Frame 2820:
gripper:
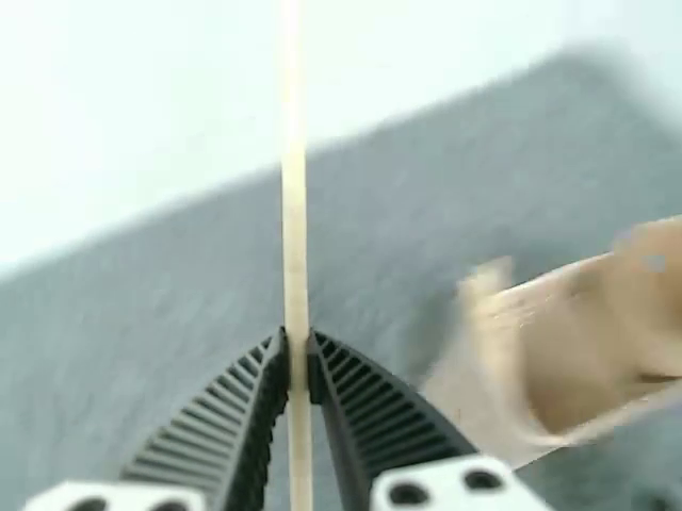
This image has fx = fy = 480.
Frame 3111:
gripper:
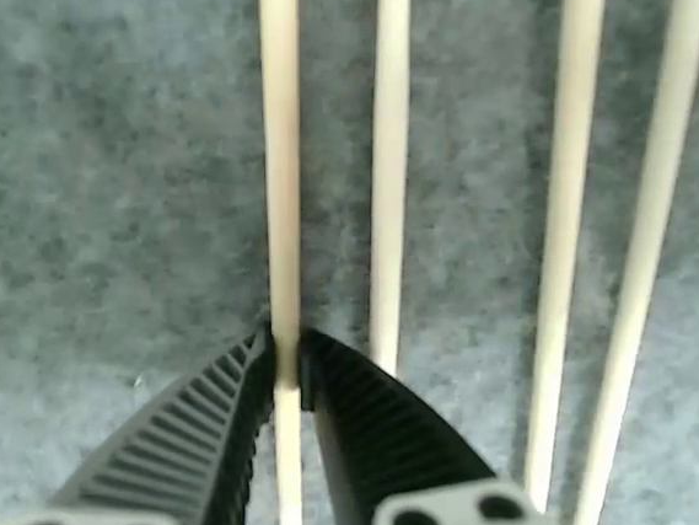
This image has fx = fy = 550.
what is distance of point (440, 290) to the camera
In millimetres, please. 142 mm
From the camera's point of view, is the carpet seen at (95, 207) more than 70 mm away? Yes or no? yes
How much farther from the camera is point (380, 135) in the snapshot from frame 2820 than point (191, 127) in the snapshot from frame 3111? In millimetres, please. 332 mm
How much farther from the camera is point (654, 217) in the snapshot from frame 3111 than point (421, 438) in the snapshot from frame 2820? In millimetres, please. 45 mm
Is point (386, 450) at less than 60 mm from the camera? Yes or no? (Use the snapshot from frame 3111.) no
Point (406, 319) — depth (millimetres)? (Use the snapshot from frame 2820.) 363 mm
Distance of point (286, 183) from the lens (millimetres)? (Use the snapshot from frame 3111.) 125 mm
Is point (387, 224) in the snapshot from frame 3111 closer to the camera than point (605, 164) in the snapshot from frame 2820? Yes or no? yes
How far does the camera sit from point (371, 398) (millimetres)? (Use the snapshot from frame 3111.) 107 mm
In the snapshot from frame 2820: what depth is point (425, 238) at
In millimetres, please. 398 mm
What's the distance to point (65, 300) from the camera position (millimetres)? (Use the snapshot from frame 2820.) 375 mm
